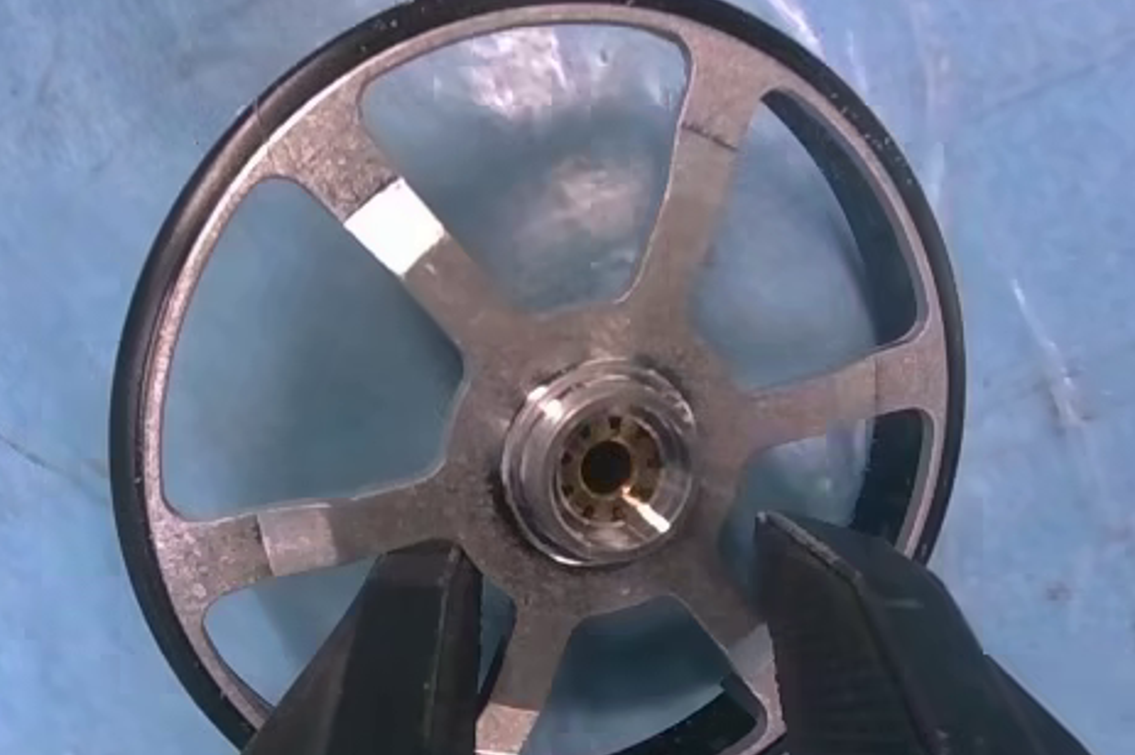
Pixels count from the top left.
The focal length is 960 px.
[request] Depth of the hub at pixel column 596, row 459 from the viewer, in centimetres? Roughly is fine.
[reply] About 9 cm.
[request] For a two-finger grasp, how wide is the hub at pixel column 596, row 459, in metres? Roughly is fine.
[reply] About 0.02 m.
